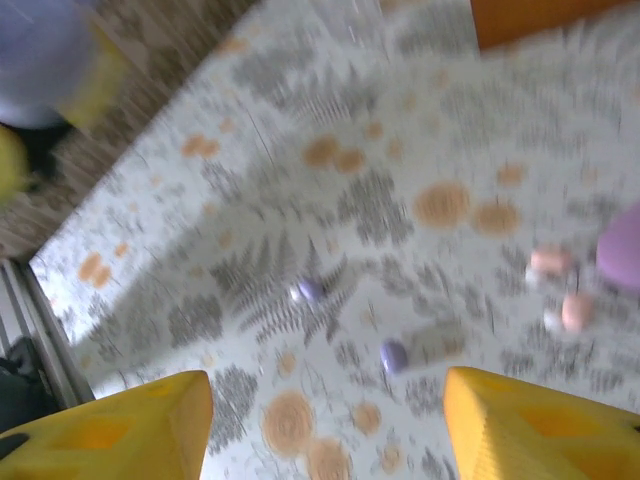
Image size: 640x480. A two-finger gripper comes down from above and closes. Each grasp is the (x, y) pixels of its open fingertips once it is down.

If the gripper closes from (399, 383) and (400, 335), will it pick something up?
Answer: Yes

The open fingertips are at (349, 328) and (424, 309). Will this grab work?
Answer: No

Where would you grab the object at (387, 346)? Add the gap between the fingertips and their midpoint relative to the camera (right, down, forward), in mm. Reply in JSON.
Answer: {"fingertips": [[369, 360], [423, 357]], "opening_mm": 36, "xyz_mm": [48, 78, 254]}

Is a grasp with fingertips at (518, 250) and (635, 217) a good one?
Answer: No

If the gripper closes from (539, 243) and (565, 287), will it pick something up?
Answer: Yes

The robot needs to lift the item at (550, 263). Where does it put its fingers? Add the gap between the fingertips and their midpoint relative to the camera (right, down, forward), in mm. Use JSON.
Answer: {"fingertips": [[535, 247], [559, 286]], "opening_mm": 29, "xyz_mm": [139, 16, 240]}

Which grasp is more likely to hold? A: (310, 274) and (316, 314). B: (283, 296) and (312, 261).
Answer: A

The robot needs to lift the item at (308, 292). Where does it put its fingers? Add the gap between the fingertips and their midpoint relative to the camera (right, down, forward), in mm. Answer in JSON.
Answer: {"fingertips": [[299, 311], [329, 274]], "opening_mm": 37, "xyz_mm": [-6, 42, 309]}

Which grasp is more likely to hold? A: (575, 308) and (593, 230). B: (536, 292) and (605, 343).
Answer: B

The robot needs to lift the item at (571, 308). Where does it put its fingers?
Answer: [[558, 285], [583, 352]]

